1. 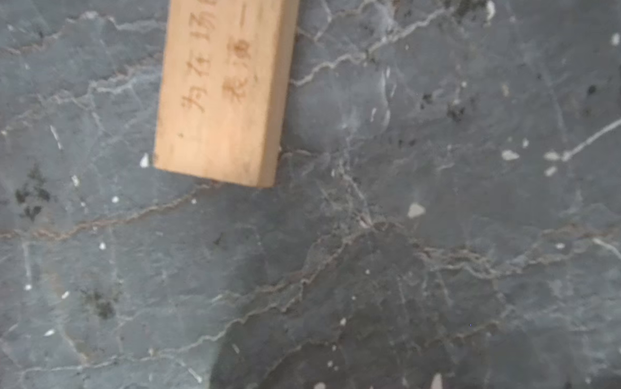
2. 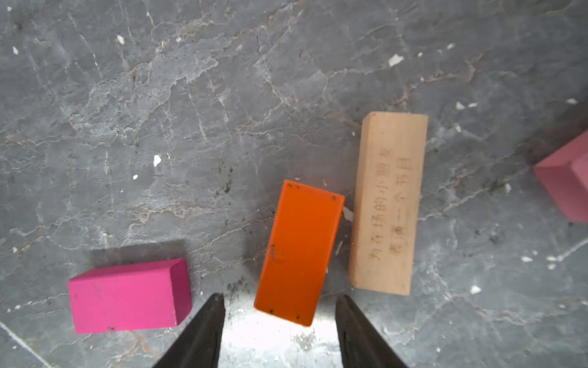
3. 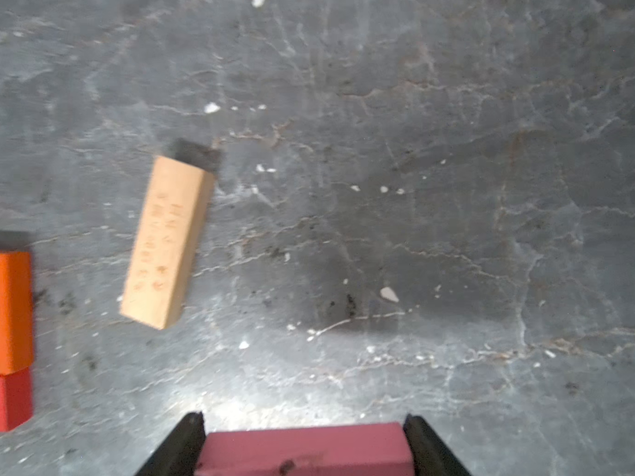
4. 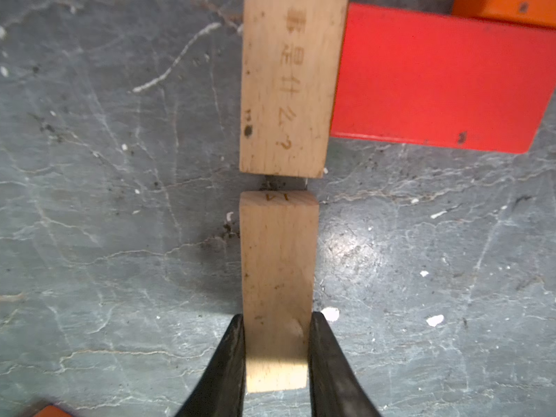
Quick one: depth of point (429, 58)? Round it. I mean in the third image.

about 14 centimeters

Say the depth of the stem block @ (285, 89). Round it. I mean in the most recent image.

about 6 centimeters

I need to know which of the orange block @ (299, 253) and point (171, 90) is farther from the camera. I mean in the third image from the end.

point (171, 90)

